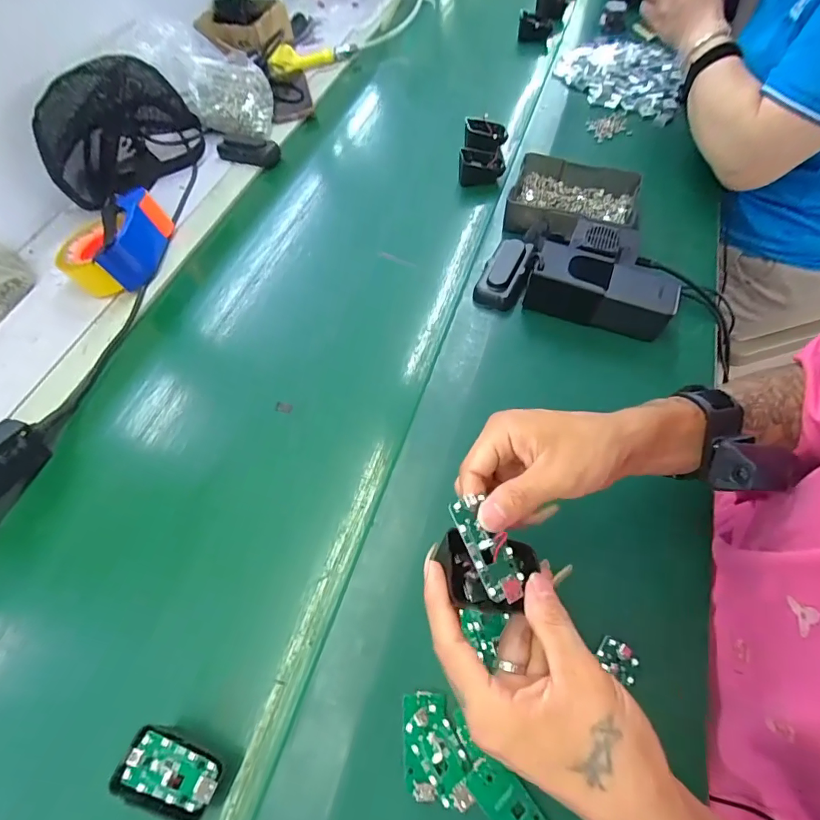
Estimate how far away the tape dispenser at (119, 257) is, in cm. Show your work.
Edge pixels: (78, 286), (164, 211)
Physical size ≈ 16.0 cm
Size in pixels = sqrt((164 - 78)^2 + (286 - 211)^2) = 114 px
Focal length ≈ 440 px
Depth = focal length * physical size / size in pixels = 440 * 16.0 / 114 = 61.8 cm
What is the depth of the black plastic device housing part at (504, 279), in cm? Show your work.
Edge pixels: (522, 239), (487, 309)
Physical size ≈ 9.7 cm
Size in pixels = sqrt((522 - 487)^2 + (309 - 239)^2) = 78 px
Depth = focal length * physical size / size in pixels = 440 * 9.7 / 78 = 54.7 cm
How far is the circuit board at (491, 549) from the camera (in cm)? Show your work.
Edge pixels: (465, 496), (513, 603)
Physical size ≈ 7.0 cm
Size in pixels = sqrt((513 - 465)^2 + (603 - 496)^2) = 117 px
Depth = focal length * physical size / size in pixels = 440 * 7.0 / 117 = 26.3 cm
